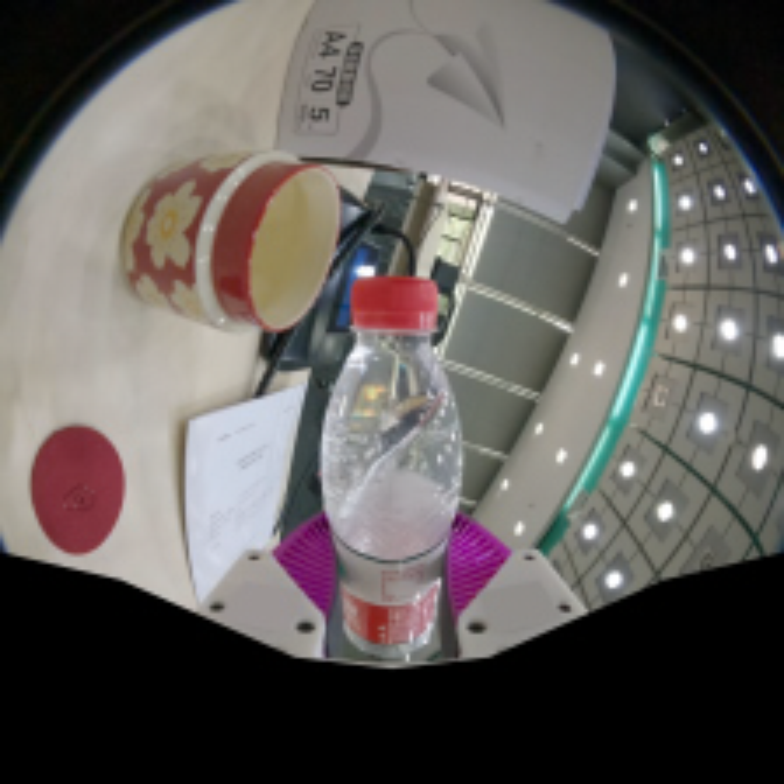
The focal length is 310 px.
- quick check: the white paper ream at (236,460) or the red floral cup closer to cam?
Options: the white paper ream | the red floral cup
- the red floral cup
